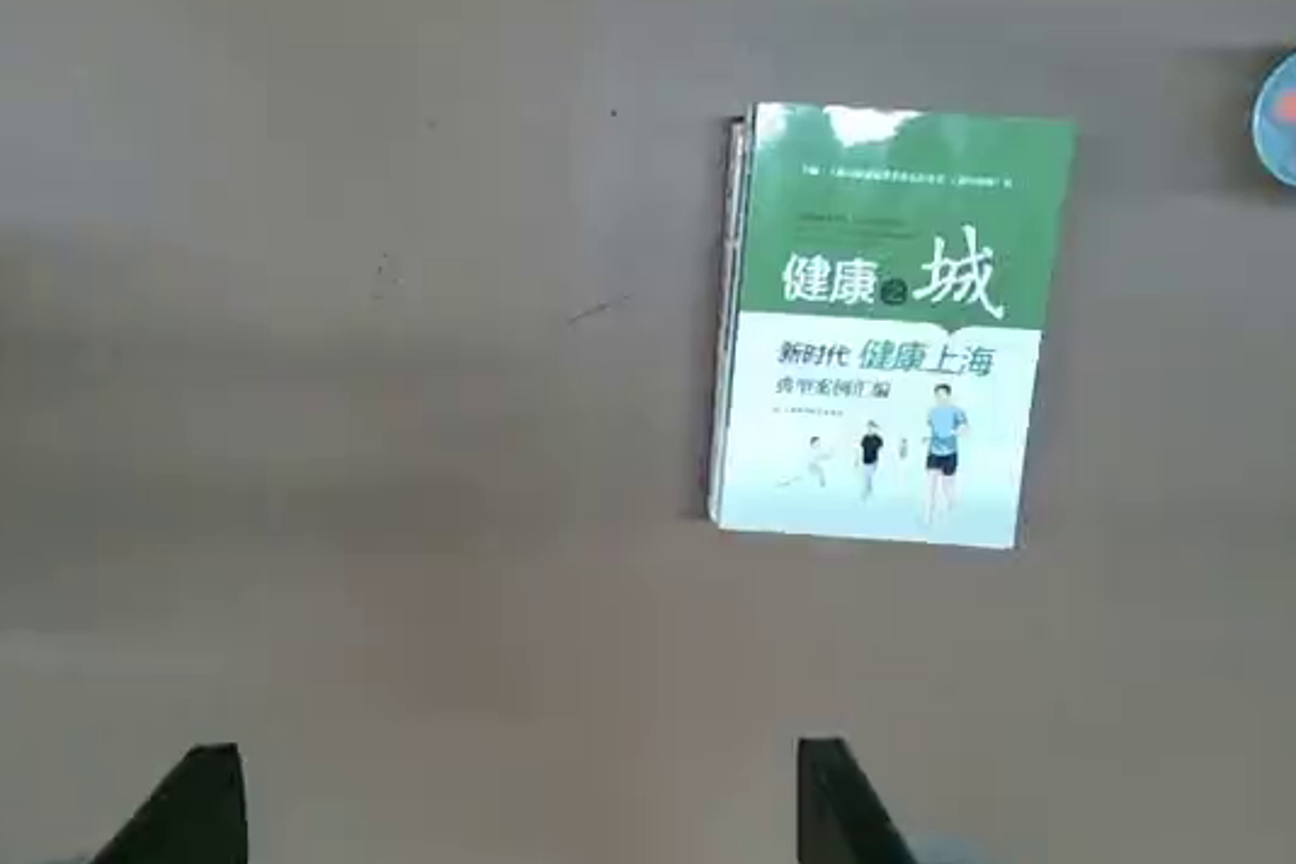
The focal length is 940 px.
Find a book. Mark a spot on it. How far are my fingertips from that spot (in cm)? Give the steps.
Where the fingertips would meet: at (529, 746), depth: about 15.6 cm
Book: at (887, 231), depth: about 51.5 cm
Forward = object depth - fingertip depth = 51.5 - 15.6 = 35.9 cm
Right of the fingertips: about 17.7 cm
Down from the fingertips: about -15.6 cm
Distance = sqrt(forward^2 + right^2 + down^2) = sqrt(35.9^2 + 17.7^2 + (-15.6)^2) = 43.0 cm
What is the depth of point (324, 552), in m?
0.591
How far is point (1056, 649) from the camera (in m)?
0.604
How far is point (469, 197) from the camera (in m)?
0.552
